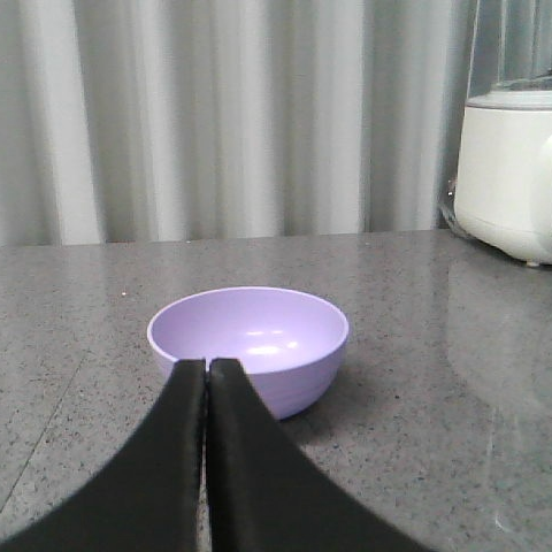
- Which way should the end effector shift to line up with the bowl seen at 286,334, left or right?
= right
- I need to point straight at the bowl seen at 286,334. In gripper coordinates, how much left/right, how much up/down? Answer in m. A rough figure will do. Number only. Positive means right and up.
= 0.06, -0.13
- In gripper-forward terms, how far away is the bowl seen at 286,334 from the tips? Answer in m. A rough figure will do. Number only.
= 0.27
